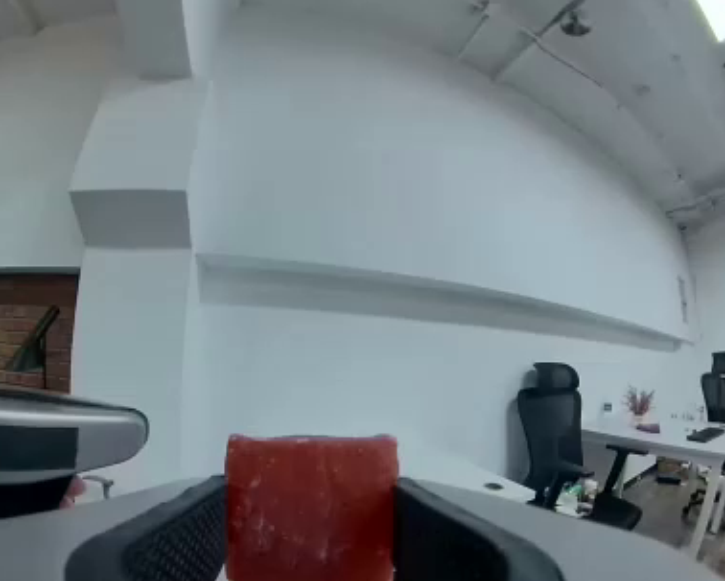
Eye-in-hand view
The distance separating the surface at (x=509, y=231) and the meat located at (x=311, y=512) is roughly 1.59 metres.
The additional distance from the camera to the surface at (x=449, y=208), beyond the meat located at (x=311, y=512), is 1.23 metres.
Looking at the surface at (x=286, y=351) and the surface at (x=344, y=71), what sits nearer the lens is the surface at (x=286, y=351).
